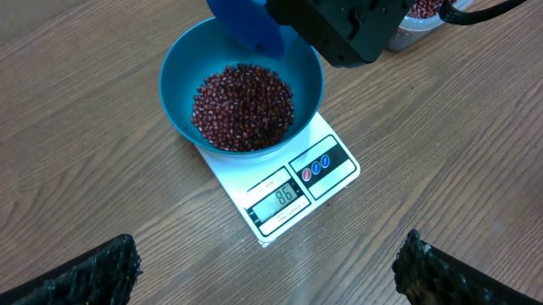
the white scale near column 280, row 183 distance along gripper axis (inches) = 8
